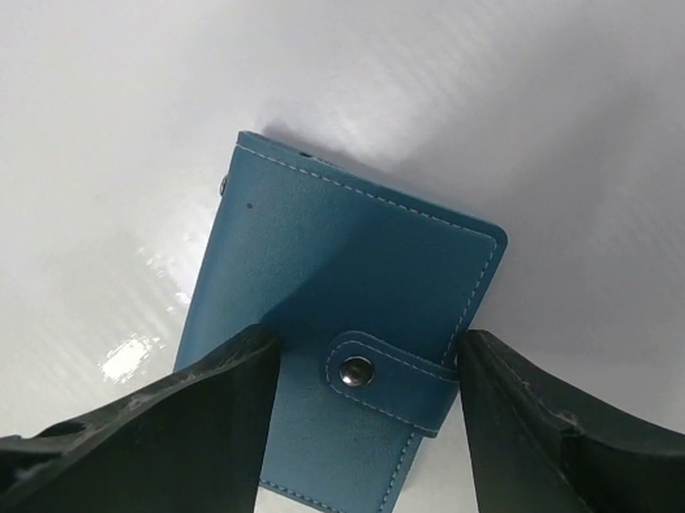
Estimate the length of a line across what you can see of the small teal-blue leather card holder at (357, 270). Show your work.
Physical size ≈ 8.0 cm
Opposite edges: (195, 287), (456, 387)
Size in the image = √((456 − 195)² + (387 − 287)²) = 280 px
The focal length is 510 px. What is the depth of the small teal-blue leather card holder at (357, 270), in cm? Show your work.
Distance = focal length × physical size ÷ size in the image = 510 × 8.0 ÷ 280 = 14.6 cm
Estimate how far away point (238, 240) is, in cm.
14.0
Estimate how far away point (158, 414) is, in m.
0.080
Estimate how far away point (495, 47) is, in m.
0.155
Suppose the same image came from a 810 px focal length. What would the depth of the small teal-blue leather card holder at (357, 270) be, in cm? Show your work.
Distance = focal length × physical size ÷ size in the image = 810 × 8.0 ÷ 280 = 23.1 cm
